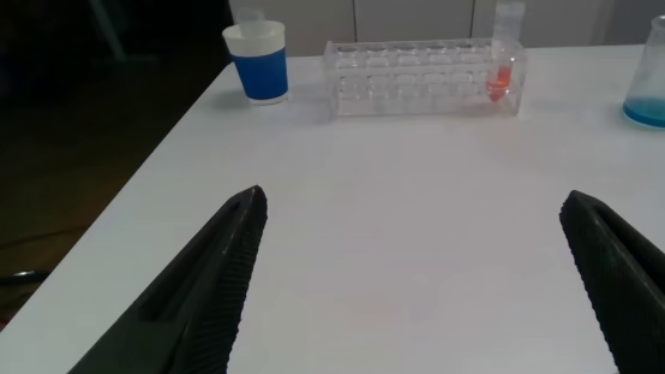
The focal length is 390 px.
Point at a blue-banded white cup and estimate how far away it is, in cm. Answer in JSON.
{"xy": [255, 42], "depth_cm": 47.2}
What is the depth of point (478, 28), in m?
1.297
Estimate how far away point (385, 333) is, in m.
0.257
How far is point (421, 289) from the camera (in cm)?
28.4
